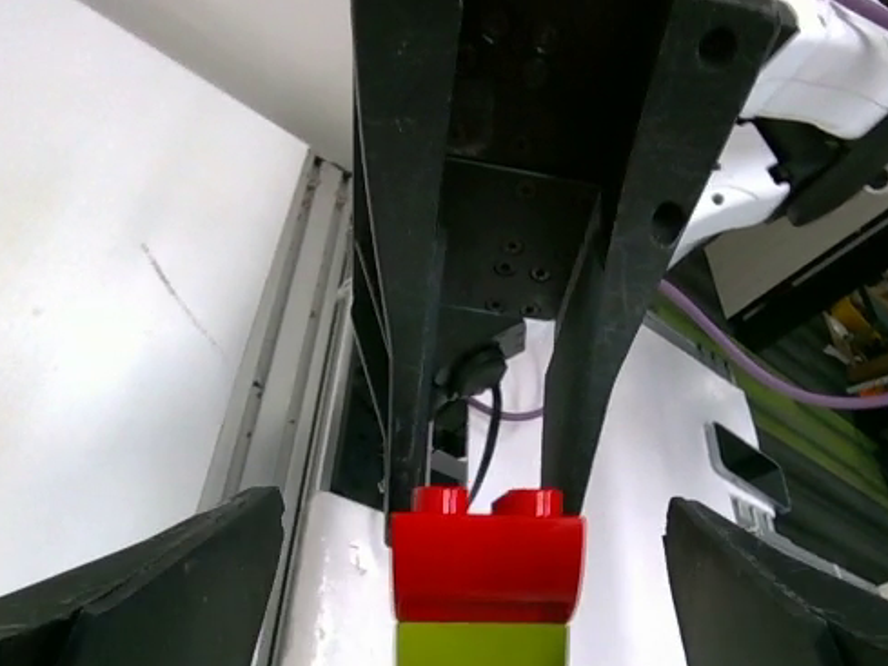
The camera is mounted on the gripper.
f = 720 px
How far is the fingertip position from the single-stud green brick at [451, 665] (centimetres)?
The single-stud green brick at [451, 665] lies roughly 3.4 cm from the fingertips.
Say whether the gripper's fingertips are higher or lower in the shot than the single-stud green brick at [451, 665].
In the shot, the gripper's fingertips appear higher than the single-stud green brick at [451, 665].
